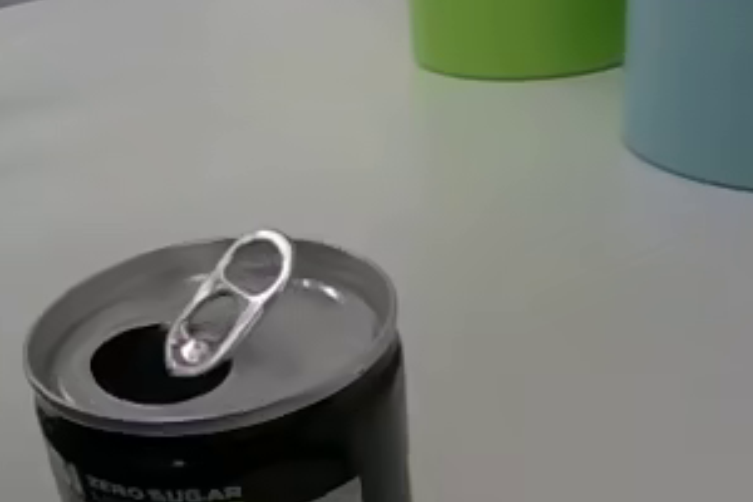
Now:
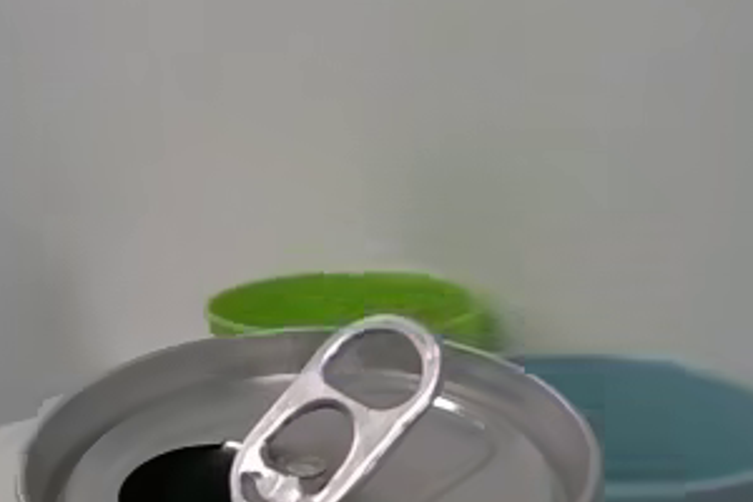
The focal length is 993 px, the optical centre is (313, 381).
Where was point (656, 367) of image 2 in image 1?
out of view
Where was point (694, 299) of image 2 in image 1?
out of view
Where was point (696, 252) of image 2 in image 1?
out of view
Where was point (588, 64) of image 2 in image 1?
out of view
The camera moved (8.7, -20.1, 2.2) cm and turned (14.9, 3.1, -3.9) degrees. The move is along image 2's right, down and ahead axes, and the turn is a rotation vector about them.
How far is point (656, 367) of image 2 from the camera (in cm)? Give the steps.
Same point in image 1: out of view, so can't triangulate
Depth ≈ 45.1 cm
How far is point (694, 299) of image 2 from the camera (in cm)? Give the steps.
Same point in image 1: out of view, so can't triangulate
Depth ≈ 49.0 cm
